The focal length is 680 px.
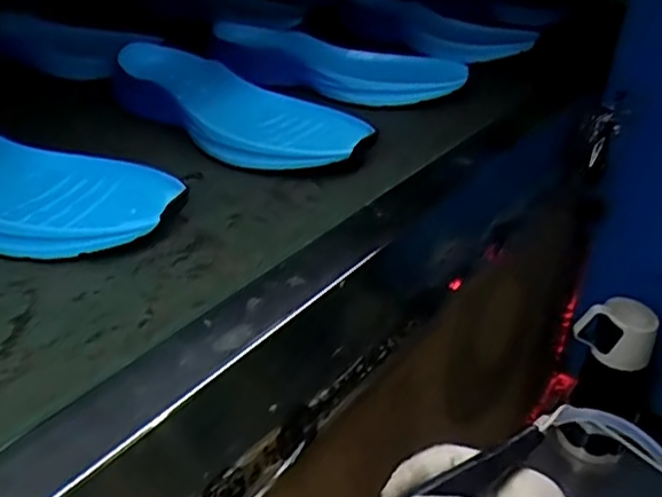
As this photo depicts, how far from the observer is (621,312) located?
0.74 m

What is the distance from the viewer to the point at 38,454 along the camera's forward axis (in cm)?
29.1

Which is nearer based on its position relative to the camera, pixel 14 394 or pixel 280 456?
pixel 14 394

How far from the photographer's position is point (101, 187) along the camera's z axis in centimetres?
46.3

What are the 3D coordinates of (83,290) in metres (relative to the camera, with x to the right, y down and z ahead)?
(-0.143, 0.024, 0.396)

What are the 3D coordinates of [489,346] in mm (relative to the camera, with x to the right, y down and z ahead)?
(153, 95, 660)

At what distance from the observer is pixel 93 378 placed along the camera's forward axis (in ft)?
1.09

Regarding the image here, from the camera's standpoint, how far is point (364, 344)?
1.13 m

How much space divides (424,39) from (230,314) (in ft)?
1.72

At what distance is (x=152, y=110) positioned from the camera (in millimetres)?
588

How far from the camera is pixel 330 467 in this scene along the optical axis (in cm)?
46.4

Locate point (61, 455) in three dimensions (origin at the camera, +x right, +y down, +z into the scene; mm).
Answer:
(-115, 88, 290)

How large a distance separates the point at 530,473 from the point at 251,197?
27.5 centimetres

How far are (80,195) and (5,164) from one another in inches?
2.77

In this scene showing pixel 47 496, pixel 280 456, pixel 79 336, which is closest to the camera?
pixel 47 496

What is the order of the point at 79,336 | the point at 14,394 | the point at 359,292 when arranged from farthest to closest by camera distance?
the point at 359,292
the point at 79,336
the point at 14,394

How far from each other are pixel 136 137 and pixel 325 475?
318 millimetres

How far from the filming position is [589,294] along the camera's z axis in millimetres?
868

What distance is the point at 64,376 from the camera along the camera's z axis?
13.20 inches

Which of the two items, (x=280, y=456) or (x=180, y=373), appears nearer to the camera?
(x=180, y=373)

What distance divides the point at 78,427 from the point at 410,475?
0.15m

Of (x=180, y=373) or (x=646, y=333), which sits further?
(x=646, y=333)

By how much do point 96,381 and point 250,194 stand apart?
203mm
